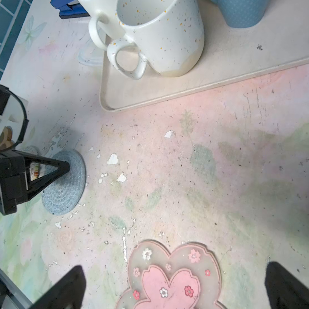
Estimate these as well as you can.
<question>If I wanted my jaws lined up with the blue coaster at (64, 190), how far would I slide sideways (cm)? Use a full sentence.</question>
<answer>The horizontal offset in the image from the tool tip to the blue coaster at (64, 190) is 18.2 cm to the left.</answer>
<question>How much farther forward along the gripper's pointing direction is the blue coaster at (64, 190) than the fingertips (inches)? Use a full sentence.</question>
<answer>Projected onto the approach axis, the distance from the fingertips to the blue coaster at (64, 190) comes to 8.3 in.</answer>
